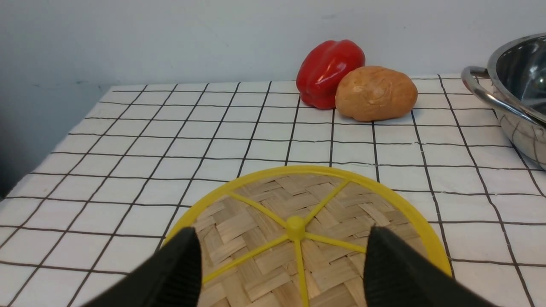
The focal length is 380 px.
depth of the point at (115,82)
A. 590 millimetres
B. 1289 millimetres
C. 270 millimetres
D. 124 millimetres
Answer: A
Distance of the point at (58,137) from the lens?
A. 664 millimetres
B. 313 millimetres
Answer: A
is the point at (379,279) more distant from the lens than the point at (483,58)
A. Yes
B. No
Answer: B
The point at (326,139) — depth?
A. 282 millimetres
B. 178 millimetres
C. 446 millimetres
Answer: C
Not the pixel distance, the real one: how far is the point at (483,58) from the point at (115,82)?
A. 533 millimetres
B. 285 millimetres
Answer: A
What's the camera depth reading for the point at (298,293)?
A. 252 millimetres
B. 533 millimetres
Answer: A
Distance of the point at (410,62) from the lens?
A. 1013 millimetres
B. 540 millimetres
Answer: B
